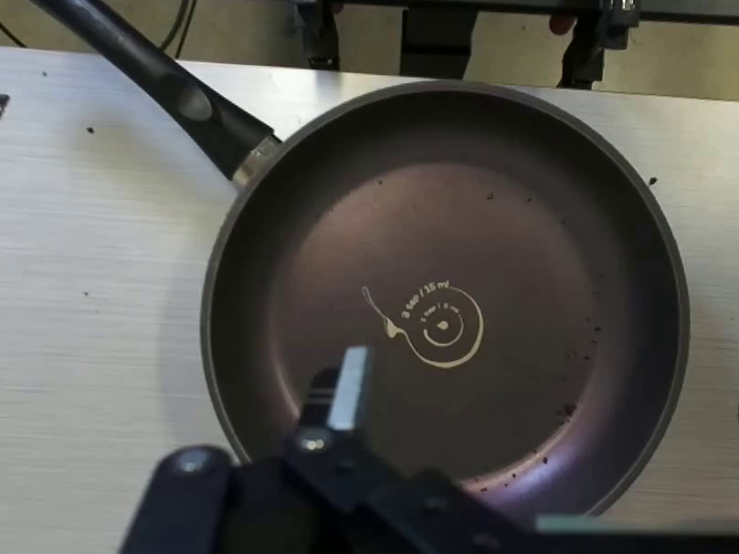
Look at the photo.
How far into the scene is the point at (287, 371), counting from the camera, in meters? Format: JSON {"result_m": 0.489}
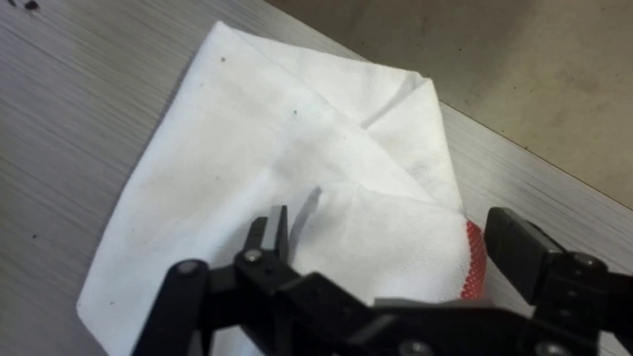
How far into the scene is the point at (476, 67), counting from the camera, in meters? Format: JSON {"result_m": 1.234}
